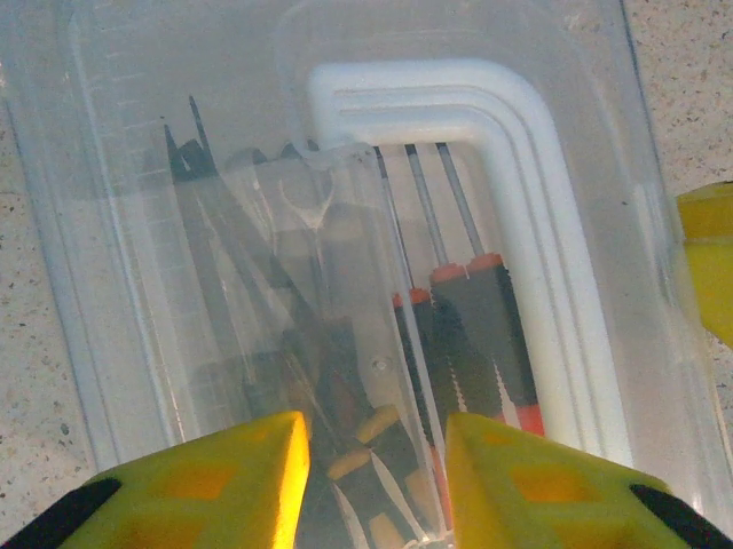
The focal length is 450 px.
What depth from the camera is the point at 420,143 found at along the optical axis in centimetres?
22.4

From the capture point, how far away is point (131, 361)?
0.210m

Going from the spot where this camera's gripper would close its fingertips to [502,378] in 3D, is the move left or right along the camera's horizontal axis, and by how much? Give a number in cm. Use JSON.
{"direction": "right", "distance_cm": 6.6}

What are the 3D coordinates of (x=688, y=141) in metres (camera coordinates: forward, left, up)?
(0.228, -0.167, 0.069)

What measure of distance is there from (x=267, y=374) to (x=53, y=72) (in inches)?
6.89

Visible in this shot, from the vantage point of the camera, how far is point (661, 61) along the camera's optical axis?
22.7cm

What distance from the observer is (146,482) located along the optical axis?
63 mm

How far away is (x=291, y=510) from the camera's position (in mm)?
80

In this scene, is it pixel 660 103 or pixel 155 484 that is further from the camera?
pixel 660 103

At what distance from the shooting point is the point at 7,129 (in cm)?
20.7

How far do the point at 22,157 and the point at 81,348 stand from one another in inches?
3.71

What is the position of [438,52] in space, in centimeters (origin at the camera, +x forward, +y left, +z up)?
(22.1, -3.6, 11.1)

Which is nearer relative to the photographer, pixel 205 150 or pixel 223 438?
pixel 223 438

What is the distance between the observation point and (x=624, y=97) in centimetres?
22.7

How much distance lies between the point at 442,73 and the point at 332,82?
55 mm

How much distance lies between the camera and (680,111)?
228 mm

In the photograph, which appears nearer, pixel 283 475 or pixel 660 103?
pixel 283 475

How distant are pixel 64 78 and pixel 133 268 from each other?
3.75 inches

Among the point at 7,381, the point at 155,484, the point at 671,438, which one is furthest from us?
the point at 671,438

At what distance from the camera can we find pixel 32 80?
208 millimetres

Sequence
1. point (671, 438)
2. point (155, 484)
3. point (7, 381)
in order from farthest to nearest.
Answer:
point (671, 438)
point (7, 381)
point (155, 484)

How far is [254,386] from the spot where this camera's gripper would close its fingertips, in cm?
13.3

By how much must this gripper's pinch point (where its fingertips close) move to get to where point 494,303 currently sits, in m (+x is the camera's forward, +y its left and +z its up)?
(0.130, -0.063, 0.019)

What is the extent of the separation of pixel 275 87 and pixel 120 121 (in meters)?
0.076

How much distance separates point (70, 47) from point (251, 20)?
0.086 metres

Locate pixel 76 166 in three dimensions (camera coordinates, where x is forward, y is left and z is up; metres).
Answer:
(0.209, 0.138, 0.051)

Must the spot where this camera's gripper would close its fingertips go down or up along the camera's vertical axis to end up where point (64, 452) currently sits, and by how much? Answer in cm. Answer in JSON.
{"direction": "down", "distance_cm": 5.0}
